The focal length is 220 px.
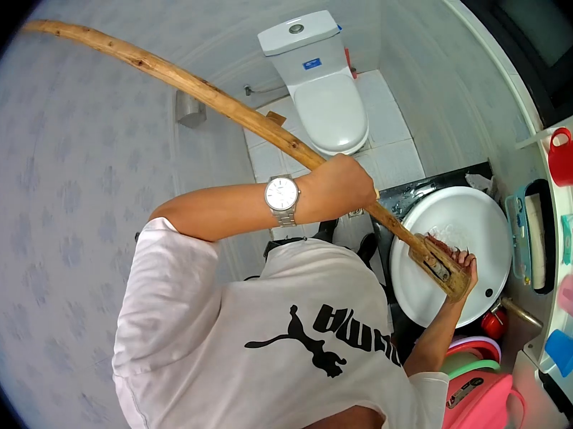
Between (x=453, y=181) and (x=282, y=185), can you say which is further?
(x=453, y=181)

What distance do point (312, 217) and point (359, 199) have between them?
6.9cm

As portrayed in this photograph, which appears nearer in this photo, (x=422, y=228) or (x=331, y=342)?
(x=331, y=342)

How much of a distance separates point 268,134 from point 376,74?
1542mm

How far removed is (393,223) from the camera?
0.352 meters

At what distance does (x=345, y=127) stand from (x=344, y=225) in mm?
653

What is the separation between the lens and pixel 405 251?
1.944ft

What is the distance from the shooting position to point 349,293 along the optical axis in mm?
347

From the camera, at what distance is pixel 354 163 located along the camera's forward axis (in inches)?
10.81

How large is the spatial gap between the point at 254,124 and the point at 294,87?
985 millimetres

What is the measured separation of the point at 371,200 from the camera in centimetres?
29.1

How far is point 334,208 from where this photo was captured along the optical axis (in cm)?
27.4

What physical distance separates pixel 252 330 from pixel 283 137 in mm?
232

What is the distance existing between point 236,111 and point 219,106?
0.86 inches

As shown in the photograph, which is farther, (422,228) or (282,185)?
(422,228)

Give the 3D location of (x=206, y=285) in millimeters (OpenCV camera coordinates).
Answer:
(-101, 88, 253)

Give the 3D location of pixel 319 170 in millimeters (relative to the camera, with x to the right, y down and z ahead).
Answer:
(40, -54, 266)

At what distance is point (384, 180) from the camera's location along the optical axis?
1329 millimetres

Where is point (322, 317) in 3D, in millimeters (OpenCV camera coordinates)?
(47, 136, 265)

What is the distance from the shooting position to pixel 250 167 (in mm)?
1544

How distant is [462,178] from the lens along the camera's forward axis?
0.540 metres
